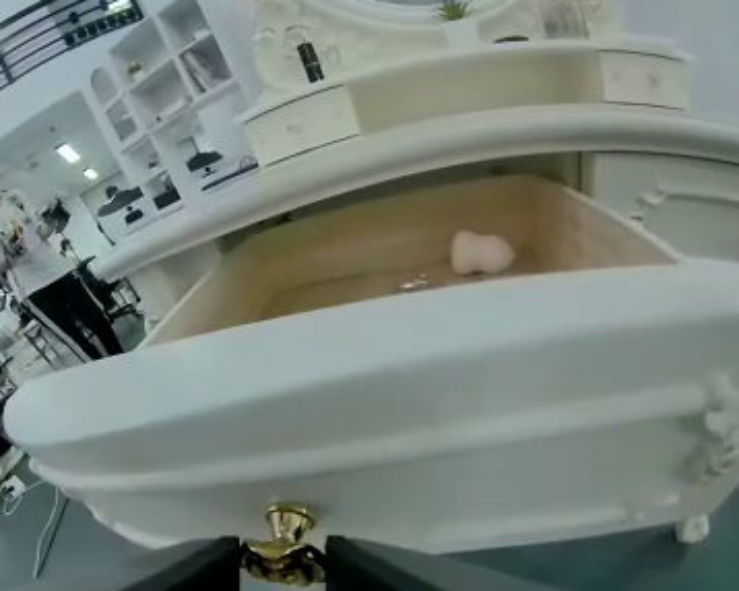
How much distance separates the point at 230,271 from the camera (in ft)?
0.947

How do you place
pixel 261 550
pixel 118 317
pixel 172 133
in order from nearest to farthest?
pixel 261 550, pixel 172 133, pixel 118 317

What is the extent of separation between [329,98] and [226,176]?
6.192 feet

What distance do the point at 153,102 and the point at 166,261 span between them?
2.129m

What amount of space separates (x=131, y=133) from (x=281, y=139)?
2.066 meters

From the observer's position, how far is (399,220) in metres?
0.330

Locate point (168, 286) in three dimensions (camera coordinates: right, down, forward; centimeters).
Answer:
(-22.3, -2.1, 30.8)

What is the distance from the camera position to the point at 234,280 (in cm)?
29.0

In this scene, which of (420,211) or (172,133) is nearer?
(420,211)

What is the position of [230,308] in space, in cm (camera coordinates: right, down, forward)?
(-12.8, 0.9, 27.1)

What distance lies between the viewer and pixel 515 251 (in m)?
0.325

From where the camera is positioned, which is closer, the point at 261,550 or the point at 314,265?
the point at 261,550

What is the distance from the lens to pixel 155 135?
5.786ft

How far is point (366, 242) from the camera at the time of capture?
341 millimetres

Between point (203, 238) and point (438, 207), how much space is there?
0.727 ft

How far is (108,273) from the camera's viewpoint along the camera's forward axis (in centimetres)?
27.1

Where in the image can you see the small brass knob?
(281, 540)

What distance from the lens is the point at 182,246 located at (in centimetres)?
25.5
